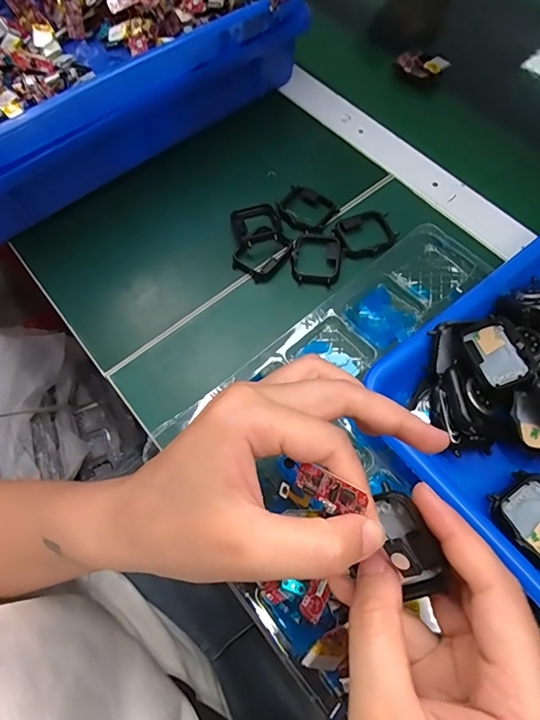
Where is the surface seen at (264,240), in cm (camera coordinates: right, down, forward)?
(-0.5, -9.5, 34.2)

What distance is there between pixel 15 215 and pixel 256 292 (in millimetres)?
201

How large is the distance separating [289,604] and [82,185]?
354 mm

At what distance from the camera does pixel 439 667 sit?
0.17 m

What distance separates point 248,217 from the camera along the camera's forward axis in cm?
35.9

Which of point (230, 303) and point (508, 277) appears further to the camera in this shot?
point (230, 303)

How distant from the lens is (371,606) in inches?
6.18

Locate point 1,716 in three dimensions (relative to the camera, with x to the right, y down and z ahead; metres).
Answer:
(-0.113, 0.149, 0.179)

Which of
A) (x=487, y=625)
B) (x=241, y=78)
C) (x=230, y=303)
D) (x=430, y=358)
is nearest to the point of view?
(x=487, y=625)

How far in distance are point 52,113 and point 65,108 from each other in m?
0.01

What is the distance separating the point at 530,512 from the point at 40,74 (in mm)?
461

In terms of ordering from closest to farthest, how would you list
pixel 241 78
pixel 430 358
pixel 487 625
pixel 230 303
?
1. pixel 487 625
2. pixel 430 358
3. pixel 230 303
4. pixel 241 78

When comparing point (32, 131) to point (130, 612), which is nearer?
point (32, 131)

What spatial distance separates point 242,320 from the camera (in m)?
0.33

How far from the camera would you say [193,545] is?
0.15 metres

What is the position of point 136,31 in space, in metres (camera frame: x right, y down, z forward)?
(-0.116, -0.285, 0.372)

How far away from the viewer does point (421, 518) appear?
16.9 centimetres

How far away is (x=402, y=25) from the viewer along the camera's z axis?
1.21m

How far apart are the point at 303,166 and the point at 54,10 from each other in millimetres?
267

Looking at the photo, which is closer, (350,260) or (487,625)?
(487,625)

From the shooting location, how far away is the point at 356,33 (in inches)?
48.41

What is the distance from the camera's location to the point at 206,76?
13.82 inches
